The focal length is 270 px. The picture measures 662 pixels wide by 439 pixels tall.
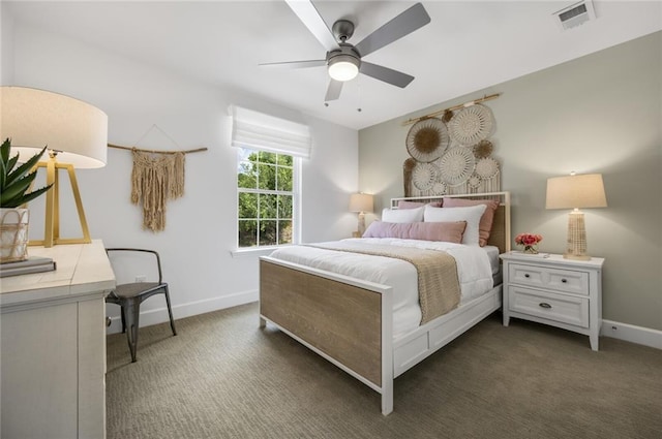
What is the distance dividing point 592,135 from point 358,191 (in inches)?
116

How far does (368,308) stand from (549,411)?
1.15 m

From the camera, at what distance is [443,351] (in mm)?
2137

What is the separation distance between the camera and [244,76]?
2.88 m

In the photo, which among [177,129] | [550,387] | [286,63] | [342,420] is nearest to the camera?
[342,420]

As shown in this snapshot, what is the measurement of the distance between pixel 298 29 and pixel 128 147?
1.89 metres

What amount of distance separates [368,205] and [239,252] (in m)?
2.06

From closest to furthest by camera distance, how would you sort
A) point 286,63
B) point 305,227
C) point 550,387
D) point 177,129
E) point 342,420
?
point 342,420 < point 550,387 < point 286,63 < point 177,129 < point 305,227

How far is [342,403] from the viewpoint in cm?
157

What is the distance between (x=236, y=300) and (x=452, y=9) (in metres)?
3.44

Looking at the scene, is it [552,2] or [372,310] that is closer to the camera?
[372,310]

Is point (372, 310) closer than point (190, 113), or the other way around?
point (372, 310)

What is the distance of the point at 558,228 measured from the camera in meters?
2.70

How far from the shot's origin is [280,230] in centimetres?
379

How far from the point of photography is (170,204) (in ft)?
9.18

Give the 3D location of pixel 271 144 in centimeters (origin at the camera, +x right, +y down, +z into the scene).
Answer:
(-76, -97, 347)

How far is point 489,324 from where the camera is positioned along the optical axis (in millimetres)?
2652

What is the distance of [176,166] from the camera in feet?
9.18

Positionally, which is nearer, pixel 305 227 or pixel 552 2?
pixel 552 2

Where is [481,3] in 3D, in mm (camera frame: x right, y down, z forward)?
(1063, -1526, 1912)

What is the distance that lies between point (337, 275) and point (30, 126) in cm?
159

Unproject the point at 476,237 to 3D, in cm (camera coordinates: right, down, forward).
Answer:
(147, 18, 273)

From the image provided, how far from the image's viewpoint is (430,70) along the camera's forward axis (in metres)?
2.78
